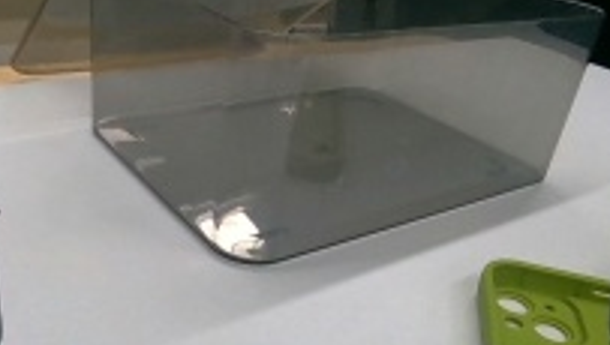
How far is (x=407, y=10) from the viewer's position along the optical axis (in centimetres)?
45.3

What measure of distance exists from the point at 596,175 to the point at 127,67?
287 mm

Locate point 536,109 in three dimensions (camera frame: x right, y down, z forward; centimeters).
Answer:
(11.7, -3.2, 34.7)

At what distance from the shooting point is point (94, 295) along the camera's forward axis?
236 millimetres

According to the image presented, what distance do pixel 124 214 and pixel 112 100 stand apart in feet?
0.230

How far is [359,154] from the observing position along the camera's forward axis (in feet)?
0.903

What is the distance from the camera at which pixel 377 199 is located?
297mm

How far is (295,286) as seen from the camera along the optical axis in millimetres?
263

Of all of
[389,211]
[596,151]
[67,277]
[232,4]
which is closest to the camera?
[67,277]

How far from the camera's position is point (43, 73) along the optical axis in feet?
1.438

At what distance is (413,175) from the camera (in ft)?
1.006

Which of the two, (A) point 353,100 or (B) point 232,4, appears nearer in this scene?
(A) point 353,100

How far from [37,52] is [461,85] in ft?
0.920

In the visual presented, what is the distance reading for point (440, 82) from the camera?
287 millimetres

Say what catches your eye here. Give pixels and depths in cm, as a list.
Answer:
- case [563, 340]: 25.7 cm
- box [350, 106]: 25.9 cm

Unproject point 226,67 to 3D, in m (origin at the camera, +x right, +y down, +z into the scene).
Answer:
(-0.029, -0.038, 0.237)

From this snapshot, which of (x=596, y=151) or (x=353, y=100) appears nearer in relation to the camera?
(x=353, y=100)

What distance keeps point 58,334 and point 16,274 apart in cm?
3.9
